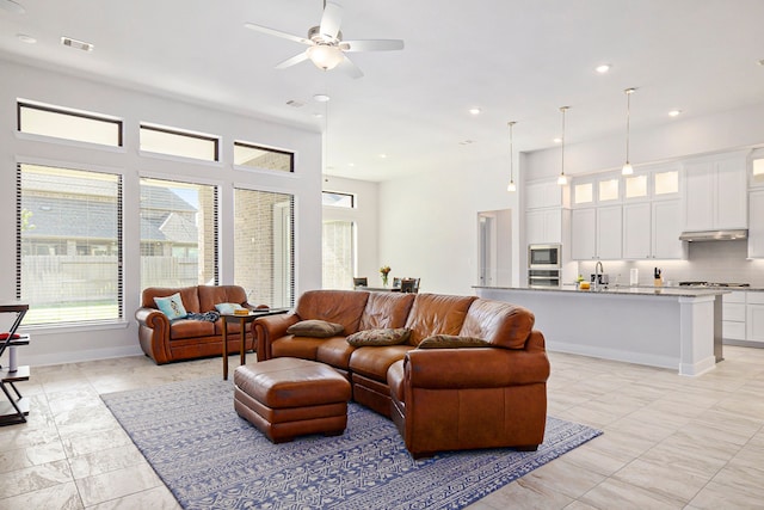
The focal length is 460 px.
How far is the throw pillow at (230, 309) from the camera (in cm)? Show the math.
Edge pixels: (214, 307), (243, 307)
Actual size ≈ 37.9 cm
Size in pixels = 243 − 214 = 29 px
Distance from the camera = focal length × actual size ÷ size in pixels = 460 × 37.9 ÷ 29 = 601.2 cm
